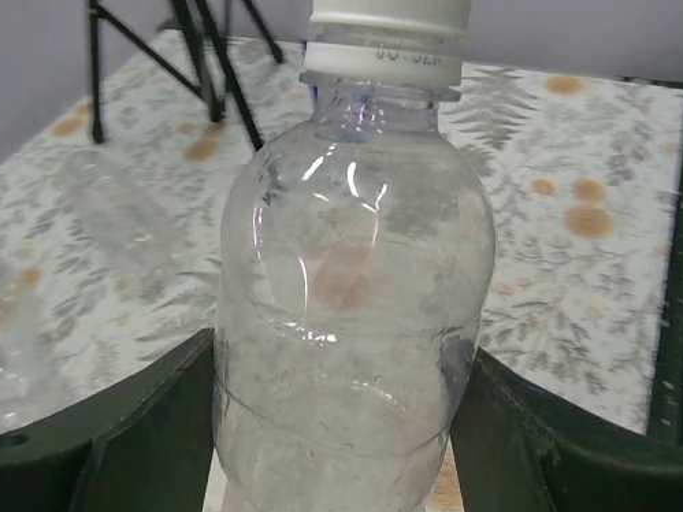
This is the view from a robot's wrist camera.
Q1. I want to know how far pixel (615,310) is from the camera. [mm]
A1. 402 mm

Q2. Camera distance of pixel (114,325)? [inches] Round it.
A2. 18 in

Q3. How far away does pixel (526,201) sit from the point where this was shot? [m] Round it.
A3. 0.49 m

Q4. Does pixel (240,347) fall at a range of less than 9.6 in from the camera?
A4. yep

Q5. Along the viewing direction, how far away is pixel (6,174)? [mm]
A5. 618 mm

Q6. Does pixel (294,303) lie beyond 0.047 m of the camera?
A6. yep

